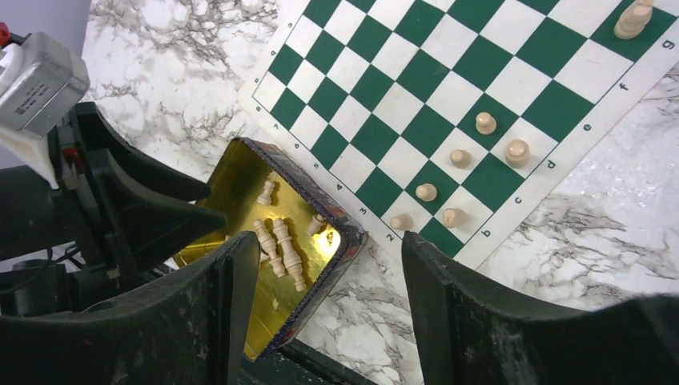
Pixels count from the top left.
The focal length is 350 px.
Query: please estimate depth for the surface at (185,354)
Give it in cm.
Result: Roughly 8.0 centimeters from the viewpoint.
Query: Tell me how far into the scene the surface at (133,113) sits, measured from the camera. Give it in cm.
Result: Its depth is about 53.5 centimeters.
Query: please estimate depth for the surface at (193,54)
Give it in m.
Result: 0.477 meters or so.
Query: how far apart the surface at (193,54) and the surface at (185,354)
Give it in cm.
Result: roughly 48.9 centimeters
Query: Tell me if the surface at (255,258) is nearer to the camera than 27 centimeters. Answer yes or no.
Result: Yes.
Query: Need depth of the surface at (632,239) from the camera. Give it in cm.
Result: Somewhere near 25.3 centimeters.
